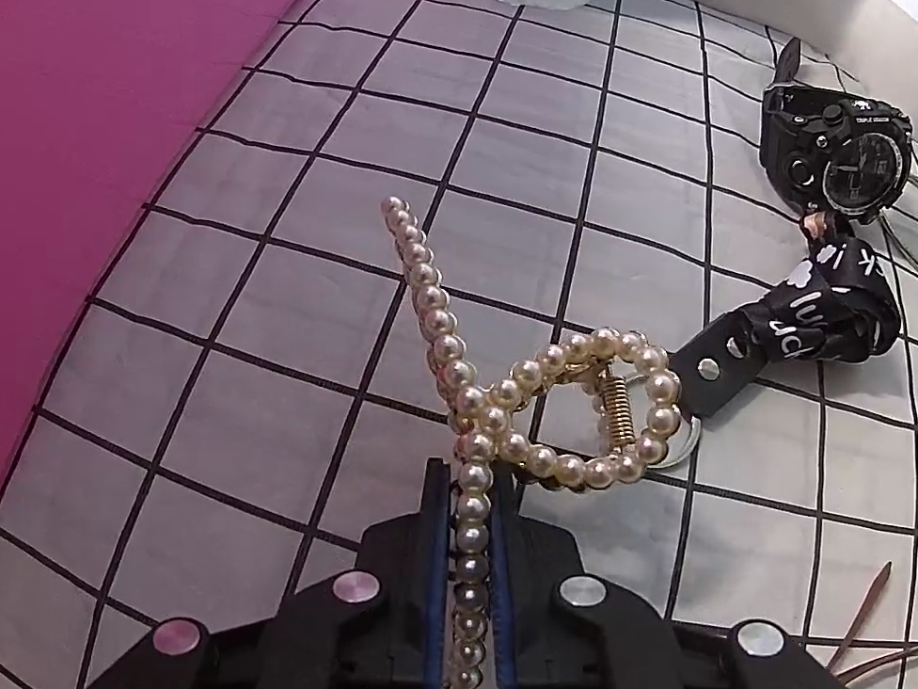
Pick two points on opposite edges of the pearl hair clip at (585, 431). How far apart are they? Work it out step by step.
Actual size ~ 4.6 cm
Opposite edges: (453, 450), (683, 418)
Size in the image = sqrt((683 - 453)**2 + (450 - 418)**2) = 232 px
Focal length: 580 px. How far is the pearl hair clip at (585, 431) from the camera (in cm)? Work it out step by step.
Distance = focal length * actual size / size in the image = 580 * 4.6 / 232 = 11.5 cm
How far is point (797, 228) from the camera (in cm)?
20.2
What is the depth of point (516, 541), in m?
0.092
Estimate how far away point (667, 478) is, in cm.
15.0
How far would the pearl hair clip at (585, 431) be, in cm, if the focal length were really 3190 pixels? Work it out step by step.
Distance = focal length * actual size / size in the image = 3190 * 4.6 / 232 = 63.2 cm
